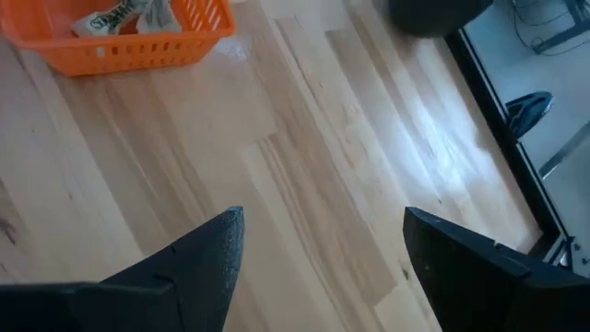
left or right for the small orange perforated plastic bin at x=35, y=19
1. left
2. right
1.
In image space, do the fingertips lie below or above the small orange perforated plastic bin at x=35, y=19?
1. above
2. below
2.
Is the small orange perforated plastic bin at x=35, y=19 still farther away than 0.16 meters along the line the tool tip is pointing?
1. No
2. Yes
1.
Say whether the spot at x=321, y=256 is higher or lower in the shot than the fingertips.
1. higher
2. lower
2.
